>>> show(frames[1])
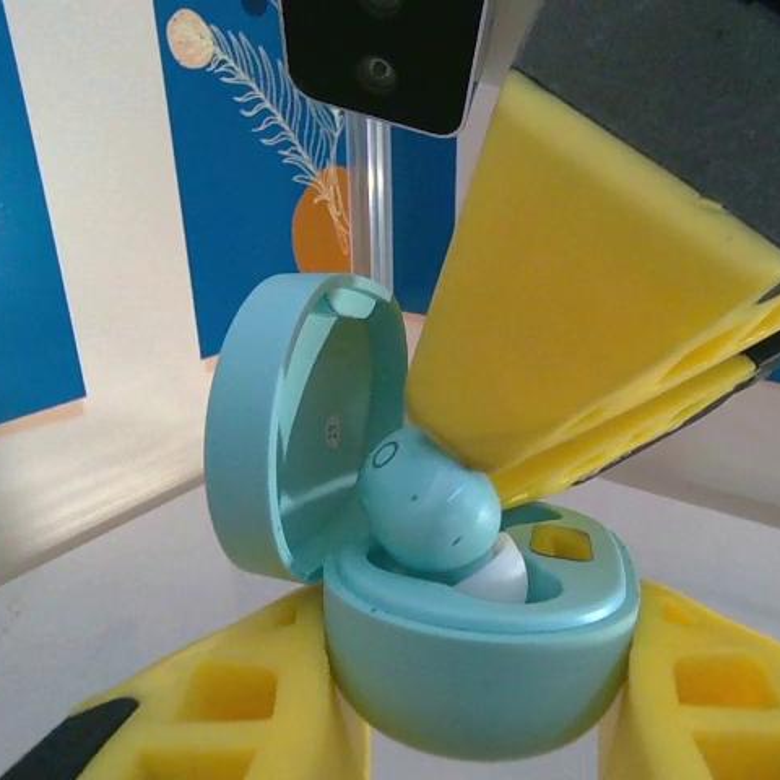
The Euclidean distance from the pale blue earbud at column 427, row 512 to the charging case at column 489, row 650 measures 0.6 inches.
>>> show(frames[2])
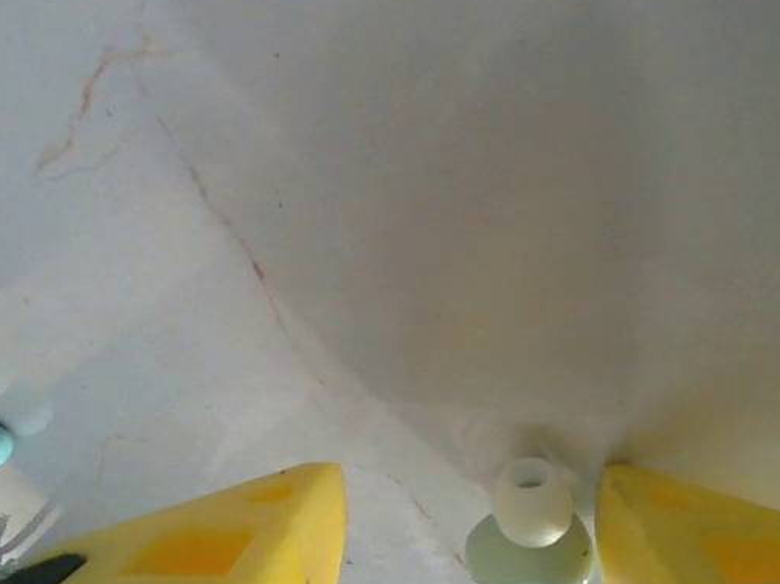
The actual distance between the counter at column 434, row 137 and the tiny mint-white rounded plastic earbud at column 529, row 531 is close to 2.2 inches.
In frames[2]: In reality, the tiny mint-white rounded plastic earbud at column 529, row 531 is 0.5 inches wide.
